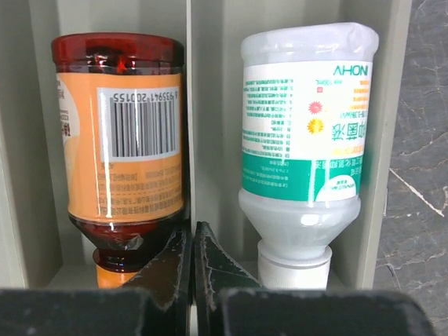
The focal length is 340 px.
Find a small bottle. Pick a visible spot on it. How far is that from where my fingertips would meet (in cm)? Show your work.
Where the fingertips would meet: pixel (194, 227), depth: about 15.0 cm
Small bottle: pixel (308, 63), depth: about 10.8 cm
Forward = object depth - fingertip depth = 10.8 - 15.0 = -4.2 cm
Right of the fingertips: about 3.7 cm
Down from the fingertips: about -5.7 cm
Total distance = sqrt(forward^2 + right^2 + down^2) = sqrt((-4.2)^2 + 3.7^2 + (-5.7)^2) = 8.0 cm
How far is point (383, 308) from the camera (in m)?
0.03
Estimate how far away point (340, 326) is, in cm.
3.2
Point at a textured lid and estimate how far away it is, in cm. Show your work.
Position in the image: (288, 275)
Edges: (258, 265), (328, 268)
Size in the image = sqrt((328 - 258)^2 + (268 - 265)^2) = 70 px
Real size: about 2.8 cm
Depth = focal length * real size / size in the image = 340 * 2.8 / 70 = 13.6 cm
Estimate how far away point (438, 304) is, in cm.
28.8
